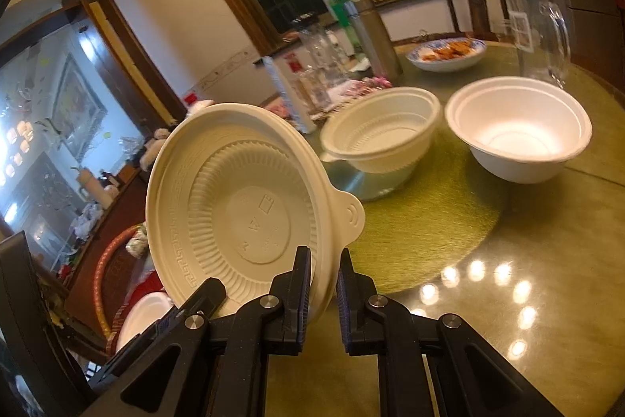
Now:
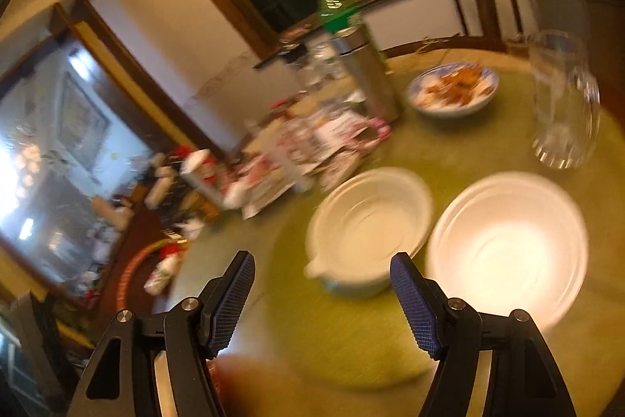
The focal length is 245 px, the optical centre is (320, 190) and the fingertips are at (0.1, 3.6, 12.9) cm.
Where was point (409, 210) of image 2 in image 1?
[417, 119]
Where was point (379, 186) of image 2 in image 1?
[388, 105]
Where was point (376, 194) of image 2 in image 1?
[386, 115]
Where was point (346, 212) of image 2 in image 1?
[357, 127]
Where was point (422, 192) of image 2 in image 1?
[429, 99]
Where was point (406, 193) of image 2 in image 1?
[414, 105]
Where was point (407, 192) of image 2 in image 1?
[415, 102]
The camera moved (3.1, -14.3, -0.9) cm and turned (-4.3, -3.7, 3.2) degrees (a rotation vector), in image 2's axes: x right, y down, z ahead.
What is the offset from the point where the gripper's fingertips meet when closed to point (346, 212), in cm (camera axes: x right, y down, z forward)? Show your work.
Same point in image 1: (357, 127)
Lens distortion: small
With the camera's turn undone = (357, 127) rotated by (4.3, 3.7, -3.2) degrees = (370, 104)
Shift in y = 104 − 212 = -108 px
Pixels from centre = 104 − 190 = -86 px
Depth = (focal length × move down − pixels from centre × move ahead) ÷ shift = (245 × (-14.3) − (-86) × (-0.9)) ÷ (-108) = (-3503.5 − 77.4) ÷ (-108) = -3580.9 ÷ (-108) = 33.2 cm
Right of the camera = (x − centre x) × depth ÷ focal length = (346 − 320) × 33.2 ÷ 245 = 3.5 cm
Down from the camera = (y − centre y) × depth ÷ focal length = (212 − 190) × 33.2 ÷ 245 = 3.0 cm
Offset = (right, down, depth) − fingertips = (3.5, 3.0, 33.2) − (0.1, 3.6, 12.9) = (3.4, -0.6, 20.3) cm
Between the fingers? no
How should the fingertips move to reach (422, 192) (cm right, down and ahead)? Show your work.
Same point in image 1: (429, 99)
Lens distortion: too large to triangulate
Depth by eye ≈ 24.7 cm
Right of the camera ≈ 10.9 cm
Down from the camera ≈ 0.2 cm
Offset = (right, down, depth) − fingertips = (10.9, 0.2, 24.7) − (0.1, 3.6, 12.9) = (10.8, -3.4, 11.8) cm
Between the fingers? no
